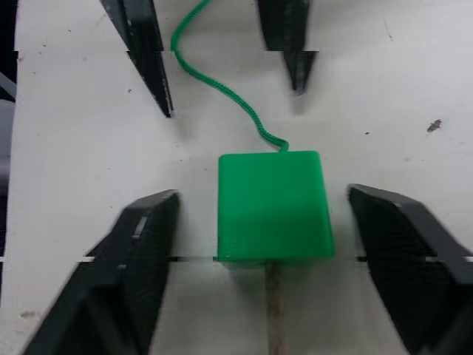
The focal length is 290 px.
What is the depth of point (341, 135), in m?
0.111
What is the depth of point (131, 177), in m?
0.109
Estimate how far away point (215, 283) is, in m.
0.093
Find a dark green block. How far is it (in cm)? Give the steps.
Pixel: (273, 207)
Endpoints: (218, 209), (327, 204)
Span in pixels = sqrt((327 - 218)^2 + (209 - 204)^2) = 109 px
Physical span ≈ 3.1 cm
Distance = focal length * physical span / span in pixels = 290 * 3.1 / 109 = 8.2 cm
